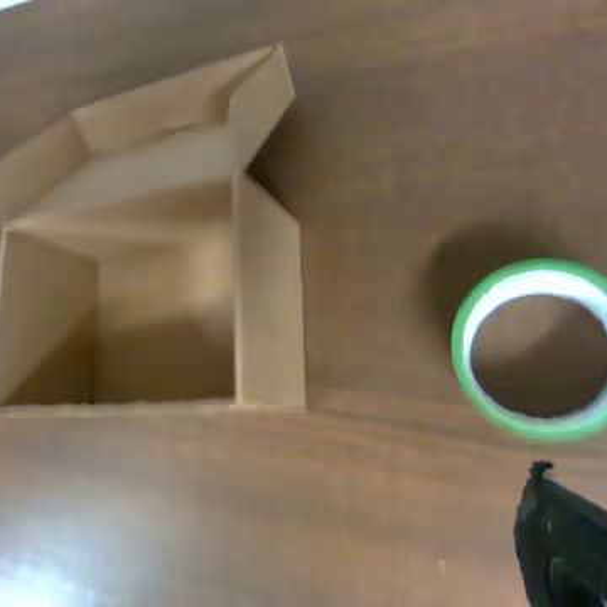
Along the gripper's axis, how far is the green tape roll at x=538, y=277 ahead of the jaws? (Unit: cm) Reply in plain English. The remaining forward travel before the fingers are even with the green tape roll at x=538, y=277 is 20.1 cm.
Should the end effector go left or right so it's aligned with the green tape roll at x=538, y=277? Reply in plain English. With respect to the fingers, the green tape roll at x=538, y=277 is located on the right.
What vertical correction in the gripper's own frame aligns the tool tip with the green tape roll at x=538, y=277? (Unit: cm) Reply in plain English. The up/down move of the end effector in its own frame that lines it up with the green tape roll at x=538, y=277 is 3.9 cm down.
